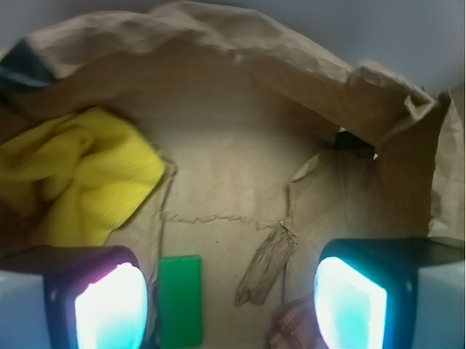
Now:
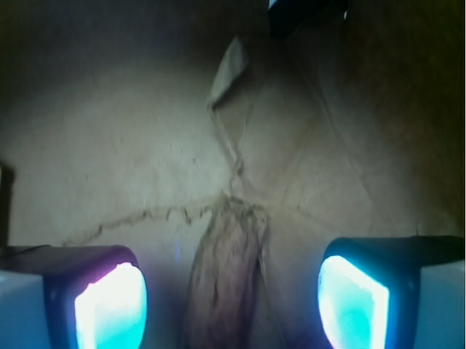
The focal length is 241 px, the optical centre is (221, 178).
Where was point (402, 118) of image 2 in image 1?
[378, 220]
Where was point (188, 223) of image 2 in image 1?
[257, 231]
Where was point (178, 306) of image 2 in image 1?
[240, 268]
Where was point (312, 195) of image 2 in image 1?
[320, 239]
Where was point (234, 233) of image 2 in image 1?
[284, 245]
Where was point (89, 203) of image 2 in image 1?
[212, 202]
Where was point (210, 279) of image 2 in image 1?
[266, 261]
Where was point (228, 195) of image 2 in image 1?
[282, 224]
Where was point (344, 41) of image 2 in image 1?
[368, 171]
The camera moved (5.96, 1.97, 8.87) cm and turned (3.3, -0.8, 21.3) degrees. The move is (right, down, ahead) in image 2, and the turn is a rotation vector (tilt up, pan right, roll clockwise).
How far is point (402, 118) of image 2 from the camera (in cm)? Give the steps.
In image 1: (378, 220)
Lens distortion: too large to triangulate
Estimated depth ≈ 9.0 cm
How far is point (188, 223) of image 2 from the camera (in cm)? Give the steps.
In image 1: (257, 231)
Lens distortion: small
Without the rotation = (257, 231) rotated by (-3.3, 0.8, -21.3) degrees = (280, 228)
Disparity in x = 280 − 188 = 92 px
Pixels from centre = 280 − 221 = 59 px
Depth = (focal length × move right − pixels from centre × move ahead) / disparity = (241 × 5.96 − 59 × 8.87) / 92 = (1436.36 − 523.33) / 92 = 913.03 / 92 = 9.9 cm
